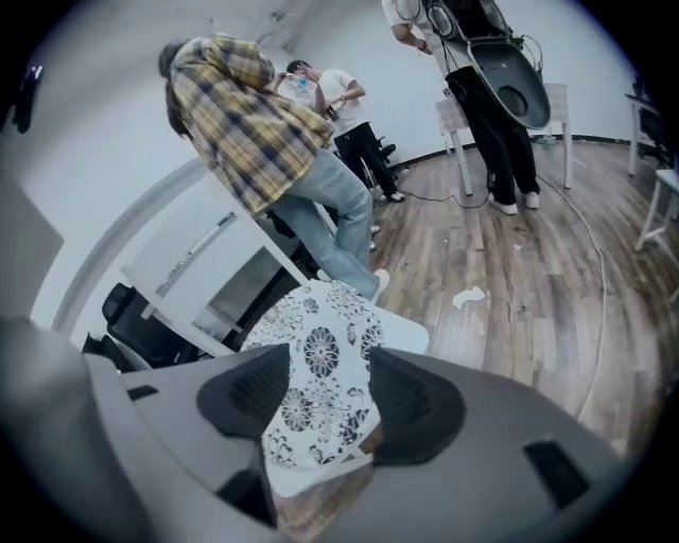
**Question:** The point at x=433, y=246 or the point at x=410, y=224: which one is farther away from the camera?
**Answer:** The point at x=410, y=224.

